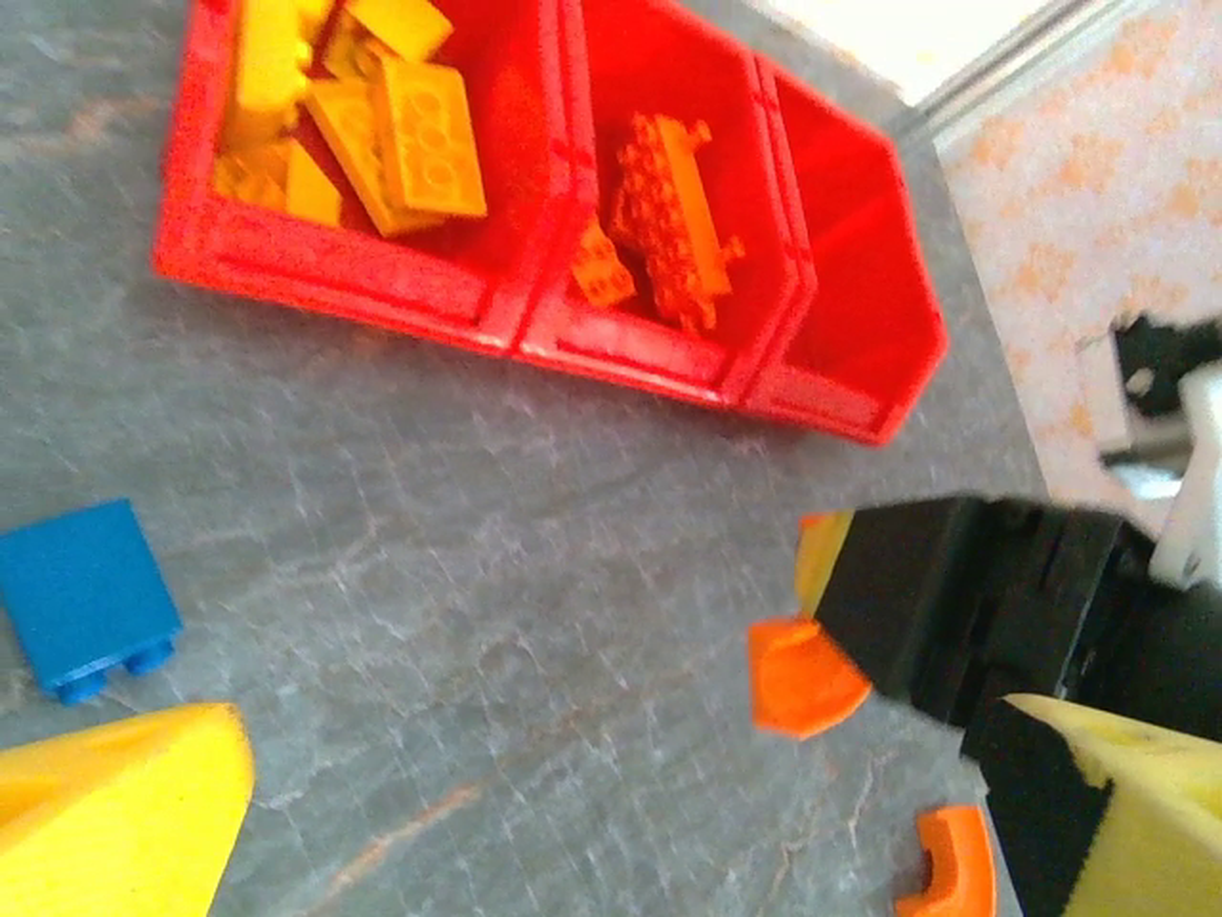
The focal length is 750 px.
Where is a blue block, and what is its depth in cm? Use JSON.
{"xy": [86, 600], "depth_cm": 18.2}
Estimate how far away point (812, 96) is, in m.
0.403
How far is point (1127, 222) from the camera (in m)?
0.618
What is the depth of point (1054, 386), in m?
0.646
